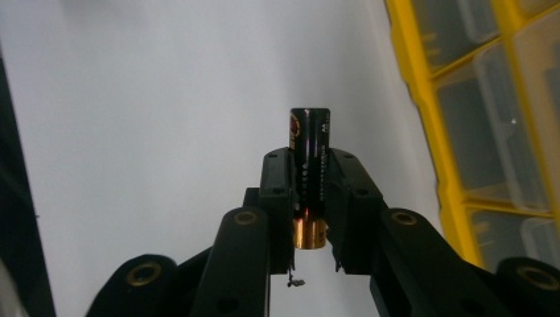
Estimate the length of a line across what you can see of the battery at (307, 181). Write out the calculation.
Real span ≈ 4.8 cm
Edge pixels: (305, 249), (310, 109)
Span in the image = √((310 − 305)² + (249 − 109)²) = 140 px
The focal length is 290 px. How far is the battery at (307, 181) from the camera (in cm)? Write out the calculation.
Depth = focal length × real span / span in the image = 290 × 4.8 / 140 = 9.9 cm
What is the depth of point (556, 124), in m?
0.17
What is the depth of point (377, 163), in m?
0.29
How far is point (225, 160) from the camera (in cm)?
27.5
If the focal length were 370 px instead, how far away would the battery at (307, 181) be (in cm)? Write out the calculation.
Depth = focal length × real span / span in the image = 370 × 4.8 / 140 = 12.7 cm
